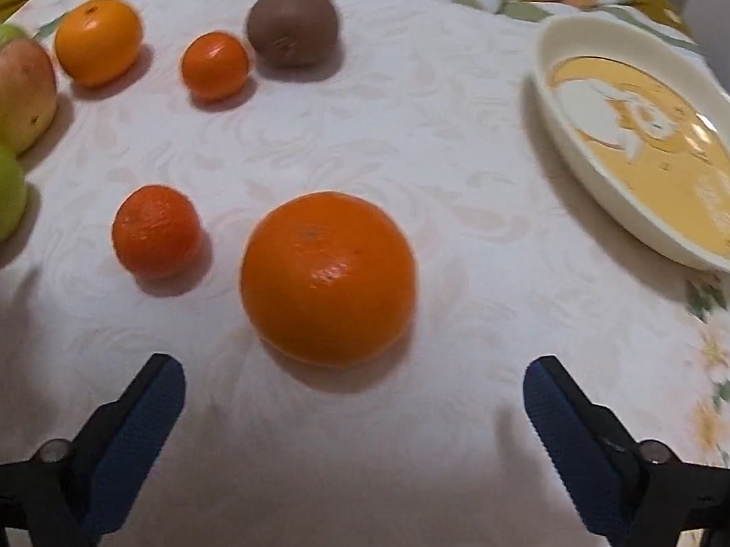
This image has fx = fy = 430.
Suppose two grippers wait at opposite side edges of the image. Which one, right or left, has the longer reach to the cream oval dish at x=560, y=46?
Answer:
Left
When the cream oval dish at x=560, y=46 is dragged toward the photo's centre, which side of it trails, right or left?
Answer:
Right
